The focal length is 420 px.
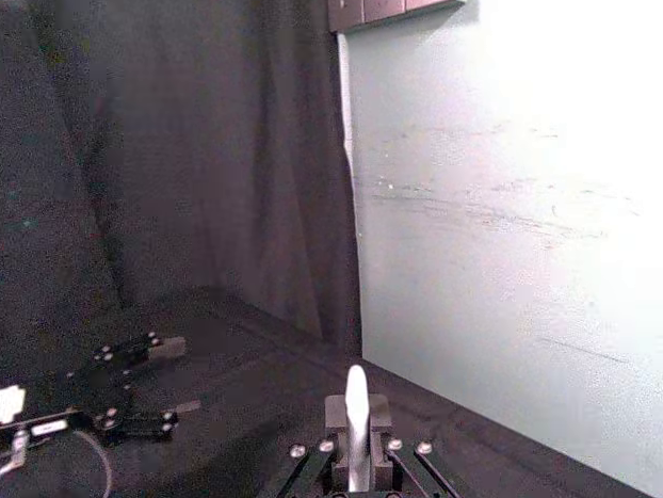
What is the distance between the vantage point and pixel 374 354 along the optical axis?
101.2 centimetres

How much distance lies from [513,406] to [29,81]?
3.209ft

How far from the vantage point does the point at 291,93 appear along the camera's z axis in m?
0.824

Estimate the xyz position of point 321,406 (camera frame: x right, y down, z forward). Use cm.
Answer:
(-1.2, 18.1, 47.9)

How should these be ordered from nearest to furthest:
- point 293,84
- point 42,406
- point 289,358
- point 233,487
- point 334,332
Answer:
point 42,406
point 233,487
point 289,358
point 293,84
point 334,332

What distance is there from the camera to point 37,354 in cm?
66.6

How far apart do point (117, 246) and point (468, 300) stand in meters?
0.660

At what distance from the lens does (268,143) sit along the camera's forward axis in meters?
0.841

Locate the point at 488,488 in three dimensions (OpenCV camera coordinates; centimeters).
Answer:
(13.7, 21.0, 36.3)

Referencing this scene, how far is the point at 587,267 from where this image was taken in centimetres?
62.5

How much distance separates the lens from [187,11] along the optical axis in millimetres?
715

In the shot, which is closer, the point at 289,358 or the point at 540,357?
the point at 289,358

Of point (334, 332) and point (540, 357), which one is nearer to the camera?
point (540, 357)

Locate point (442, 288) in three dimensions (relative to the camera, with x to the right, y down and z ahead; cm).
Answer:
(21.7, 7.7, 81.9)

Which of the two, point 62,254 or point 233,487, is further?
point 62,254

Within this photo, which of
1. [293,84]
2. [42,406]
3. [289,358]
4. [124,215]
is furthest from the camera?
[293,84]

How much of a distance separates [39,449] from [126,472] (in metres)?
0.115

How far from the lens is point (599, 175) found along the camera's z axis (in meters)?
0.584

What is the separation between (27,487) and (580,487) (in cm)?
51.4

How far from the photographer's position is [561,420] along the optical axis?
719 mm

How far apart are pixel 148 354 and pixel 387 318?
2.052 feet

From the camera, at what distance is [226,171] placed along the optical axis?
830mm

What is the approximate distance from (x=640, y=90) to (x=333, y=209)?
54.1cm
